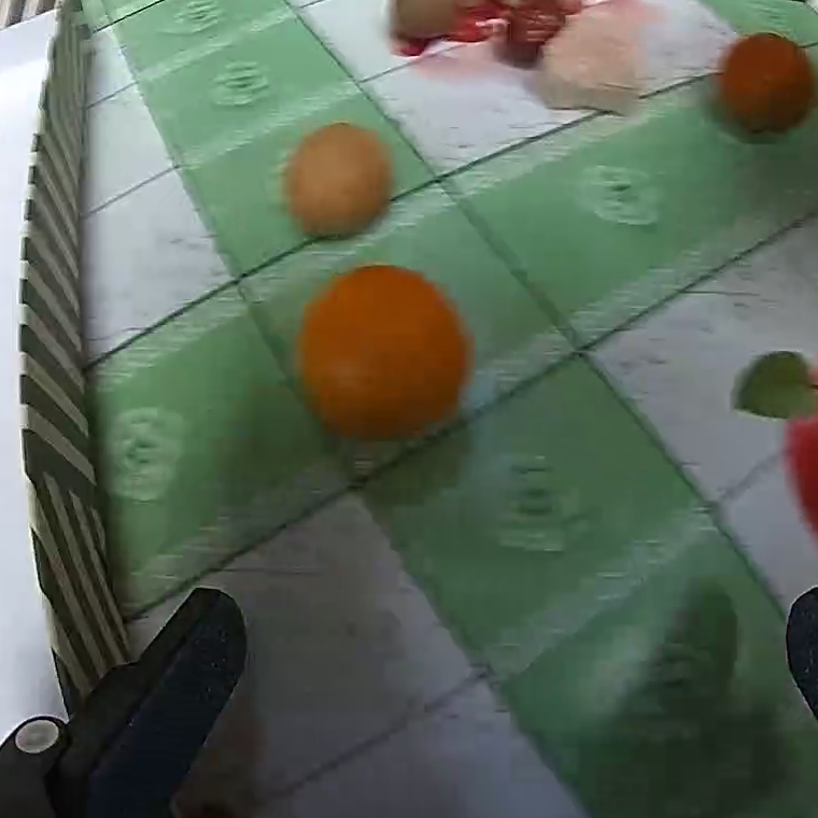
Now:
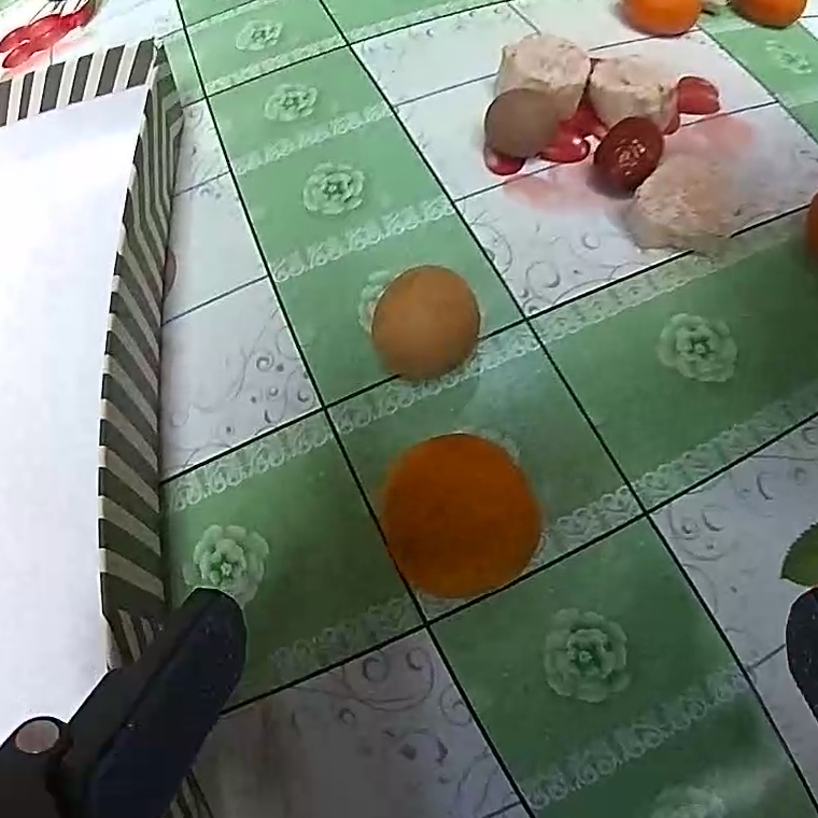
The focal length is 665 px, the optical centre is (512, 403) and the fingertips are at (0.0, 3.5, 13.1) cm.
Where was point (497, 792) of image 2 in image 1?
[455, 666]
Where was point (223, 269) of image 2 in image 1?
[135, 166]
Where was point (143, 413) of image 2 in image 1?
[62, 311]
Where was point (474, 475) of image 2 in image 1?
[396, 319]
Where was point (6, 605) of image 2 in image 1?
out of view
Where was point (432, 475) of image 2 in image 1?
[351, 322]
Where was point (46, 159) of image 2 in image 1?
out of view
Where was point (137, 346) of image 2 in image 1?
[53, 248]
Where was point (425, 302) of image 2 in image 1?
[335, 158]
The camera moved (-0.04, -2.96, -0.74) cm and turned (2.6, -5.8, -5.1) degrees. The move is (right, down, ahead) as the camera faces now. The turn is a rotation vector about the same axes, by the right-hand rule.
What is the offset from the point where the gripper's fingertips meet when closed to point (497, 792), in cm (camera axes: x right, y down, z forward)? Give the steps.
Same point in image 1: (455, 666)
Lens distortion: too large to triangulate
Depth by eye ≈ 12.8 cm
Right of the camera ≈ -0.3 cm
Down from the camera ≈ 8.6 cm
Offset = (right, down, depth) − fingertips = (-0.3, 8.6, 12.8) − (0.0, 3.5, 13.1) = (-0.3, 5.1, -0.3) cm
Would the fingertips close on that exact spot? no
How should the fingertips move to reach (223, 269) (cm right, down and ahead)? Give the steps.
Same point in image 1: (135, 166)
Lens distortion: too large to triangulate
Depth by eye ≈ 18.1 cm
Right of the camera ≈ -8.6 cm
Down from the camera ≈ -4.0 cm
Offset = (right, down, depth) − fingertips = (-8.6, -4.0, 18.1) − (0.0, 3.5, 13.1) = (-8.6, -7.5, 5.0) cm
Would the fingertips close on that exact spot? no
